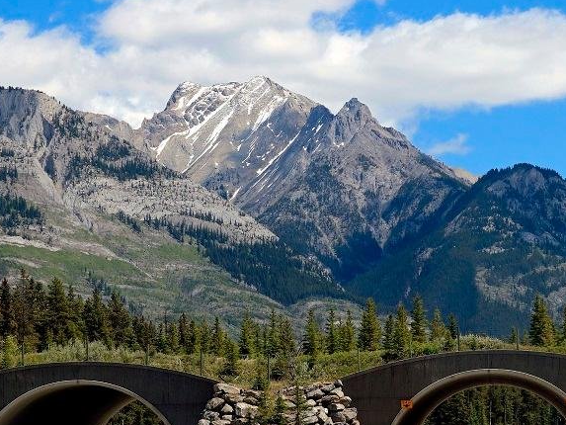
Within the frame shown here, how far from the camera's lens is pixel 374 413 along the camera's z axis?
6963 cm

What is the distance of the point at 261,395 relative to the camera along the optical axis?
6958 centimetres

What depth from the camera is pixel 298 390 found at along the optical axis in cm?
6858

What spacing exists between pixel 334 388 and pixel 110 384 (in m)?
14.3

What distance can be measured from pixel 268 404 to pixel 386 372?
7781mm

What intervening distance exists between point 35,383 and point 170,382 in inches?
346

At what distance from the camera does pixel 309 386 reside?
229 ft

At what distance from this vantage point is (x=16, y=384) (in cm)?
7142

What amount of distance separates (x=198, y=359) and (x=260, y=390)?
285 inches

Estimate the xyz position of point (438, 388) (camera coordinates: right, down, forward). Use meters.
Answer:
(10.01, 11.39, 71.03)

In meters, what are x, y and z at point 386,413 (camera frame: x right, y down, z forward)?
(6.54, 12.69, 69.48)

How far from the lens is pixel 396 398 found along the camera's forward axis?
6942 cm

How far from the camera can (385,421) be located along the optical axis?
6954 centimetres

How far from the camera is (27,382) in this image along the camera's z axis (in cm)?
7146

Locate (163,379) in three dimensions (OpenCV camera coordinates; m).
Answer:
(-7.60, 10.60, 70.56)

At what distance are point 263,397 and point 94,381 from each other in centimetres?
1094

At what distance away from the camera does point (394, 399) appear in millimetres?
69489

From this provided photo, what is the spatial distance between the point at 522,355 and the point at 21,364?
108ft
